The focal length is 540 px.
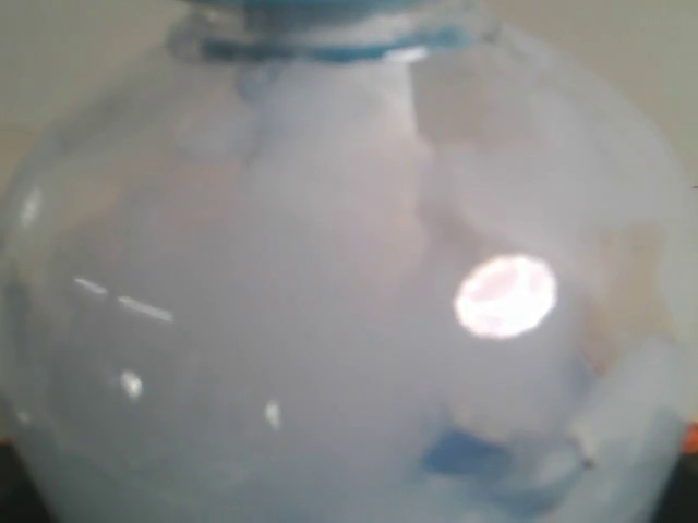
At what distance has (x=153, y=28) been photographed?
432 mm

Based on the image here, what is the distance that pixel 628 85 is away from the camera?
287mm

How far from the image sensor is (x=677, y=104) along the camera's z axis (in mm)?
280

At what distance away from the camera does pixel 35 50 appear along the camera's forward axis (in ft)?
1.72

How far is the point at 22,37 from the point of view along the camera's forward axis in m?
0.52

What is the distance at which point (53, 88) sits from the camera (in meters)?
0.54

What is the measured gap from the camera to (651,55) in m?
0.27

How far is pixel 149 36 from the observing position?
0.44m
